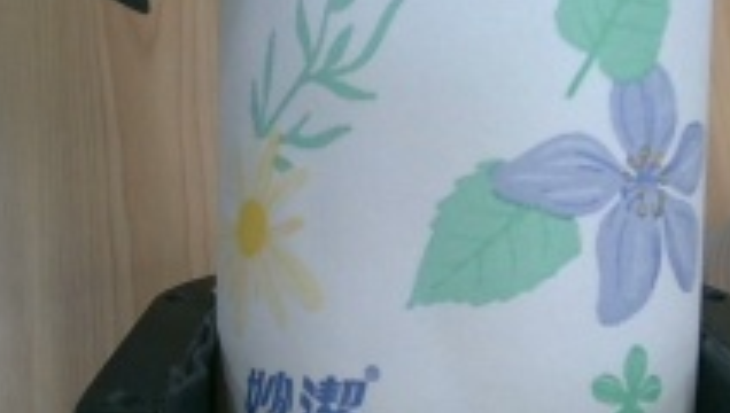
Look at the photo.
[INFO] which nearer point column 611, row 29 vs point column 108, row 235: point column 611, row 29
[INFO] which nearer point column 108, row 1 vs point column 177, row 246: point column 177, row 246
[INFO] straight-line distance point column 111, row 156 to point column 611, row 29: 207 millimetres
